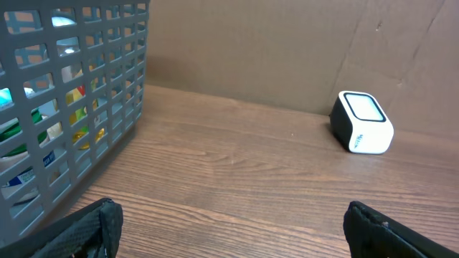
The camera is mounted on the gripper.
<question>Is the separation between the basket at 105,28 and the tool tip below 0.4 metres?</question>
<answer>Yes.</answer>
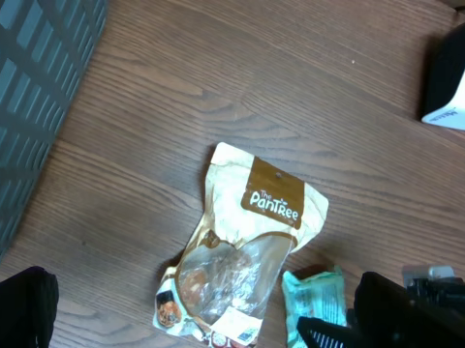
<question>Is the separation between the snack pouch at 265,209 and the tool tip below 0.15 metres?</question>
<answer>No.</answer>
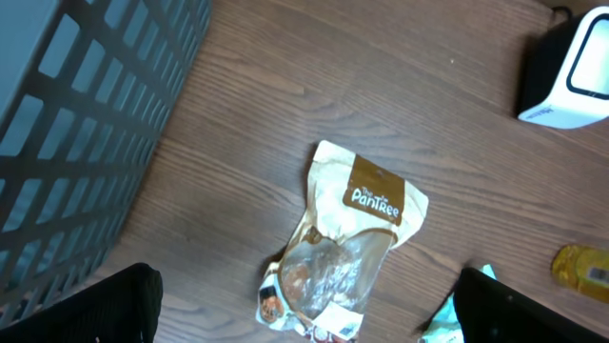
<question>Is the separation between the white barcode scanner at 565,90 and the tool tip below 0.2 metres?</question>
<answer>No.</answer>
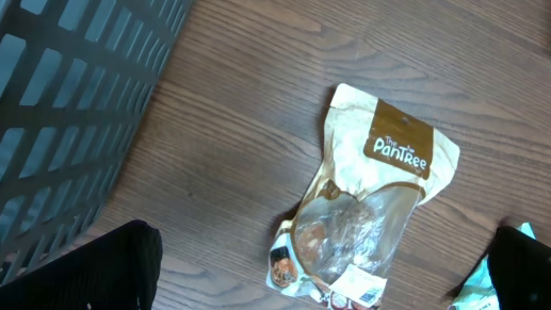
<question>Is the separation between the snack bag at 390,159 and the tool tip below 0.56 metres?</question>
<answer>Yes.</answer>
